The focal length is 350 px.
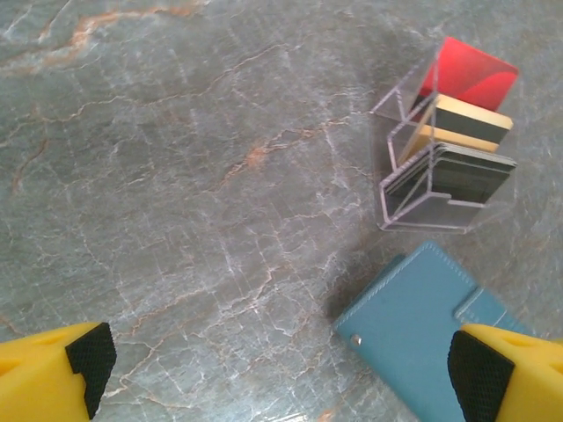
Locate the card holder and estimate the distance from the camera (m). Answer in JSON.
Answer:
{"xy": [422, 338], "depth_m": 0.199}

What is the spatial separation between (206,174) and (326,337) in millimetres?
128

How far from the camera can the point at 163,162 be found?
7.51 inches

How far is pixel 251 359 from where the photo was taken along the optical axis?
19.6 centimetres

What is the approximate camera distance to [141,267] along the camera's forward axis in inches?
6.95

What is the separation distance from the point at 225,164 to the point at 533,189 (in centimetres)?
35.7

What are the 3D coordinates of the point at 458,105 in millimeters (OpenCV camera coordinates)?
(123, -72, 232)

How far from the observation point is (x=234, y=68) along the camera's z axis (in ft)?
0.729

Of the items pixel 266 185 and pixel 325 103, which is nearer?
pixel 266 185

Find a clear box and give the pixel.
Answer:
(413,189)

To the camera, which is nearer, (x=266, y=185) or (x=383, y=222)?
(x=266, y=185)

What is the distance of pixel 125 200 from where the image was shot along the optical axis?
17.8cm

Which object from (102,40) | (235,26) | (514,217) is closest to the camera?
(102,40)

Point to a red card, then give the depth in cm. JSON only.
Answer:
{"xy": [471, 75], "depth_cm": 24.2}

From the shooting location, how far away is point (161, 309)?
0.584 ft

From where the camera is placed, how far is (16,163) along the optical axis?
15.8cm

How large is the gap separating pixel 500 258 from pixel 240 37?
0.304 metres

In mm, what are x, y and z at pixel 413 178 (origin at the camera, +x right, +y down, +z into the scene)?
(94, -23, 239)

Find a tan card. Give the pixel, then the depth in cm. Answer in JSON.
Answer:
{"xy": [471, 119], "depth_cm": 24.3}

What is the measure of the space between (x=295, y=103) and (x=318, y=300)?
0.135 metres

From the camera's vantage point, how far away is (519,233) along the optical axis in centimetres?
35.0
